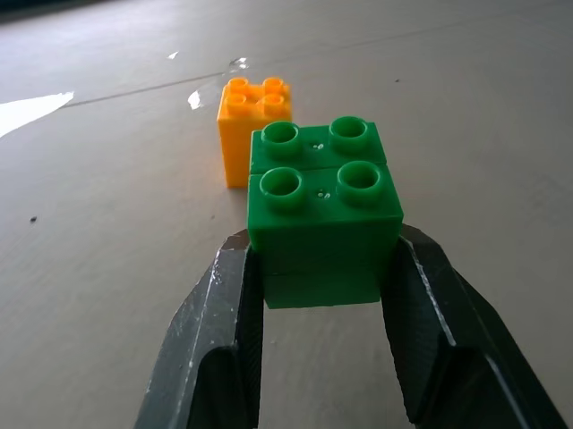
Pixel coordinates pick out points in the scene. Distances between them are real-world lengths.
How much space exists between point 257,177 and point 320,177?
0.01 metres

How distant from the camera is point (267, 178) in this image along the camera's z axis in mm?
78

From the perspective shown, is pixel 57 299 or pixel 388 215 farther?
pixel 57 299

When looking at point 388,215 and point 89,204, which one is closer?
point 388,215

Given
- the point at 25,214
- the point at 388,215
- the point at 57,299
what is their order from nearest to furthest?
the point at 388,215 → the point at 57,299 → the point at 25,214

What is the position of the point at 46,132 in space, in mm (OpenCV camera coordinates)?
(-146, -50, 211)

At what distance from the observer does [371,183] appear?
81mm

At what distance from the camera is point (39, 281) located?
0.14 metres

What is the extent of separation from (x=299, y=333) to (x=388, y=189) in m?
0.06

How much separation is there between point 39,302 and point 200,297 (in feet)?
0.33

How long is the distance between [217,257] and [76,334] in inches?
3.15

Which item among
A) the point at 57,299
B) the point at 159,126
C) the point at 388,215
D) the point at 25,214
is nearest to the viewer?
the point at 388,215

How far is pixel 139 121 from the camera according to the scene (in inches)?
8.57

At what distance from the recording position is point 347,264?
8.2cm

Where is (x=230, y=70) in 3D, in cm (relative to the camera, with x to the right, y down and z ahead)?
(-4.3, -11.0, 26.5)

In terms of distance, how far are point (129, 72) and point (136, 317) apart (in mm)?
207

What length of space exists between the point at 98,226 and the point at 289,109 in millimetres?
100

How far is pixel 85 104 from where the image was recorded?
232mm

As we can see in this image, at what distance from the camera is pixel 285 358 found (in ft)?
0.34

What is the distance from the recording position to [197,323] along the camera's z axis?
62 millimetres

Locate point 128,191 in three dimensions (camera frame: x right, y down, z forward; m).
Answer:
(-0.078, -0.012, 0.172)

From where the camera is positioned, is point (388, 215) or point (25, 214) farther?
point (25, 214)

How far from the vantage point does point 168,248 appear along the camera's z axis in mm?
147
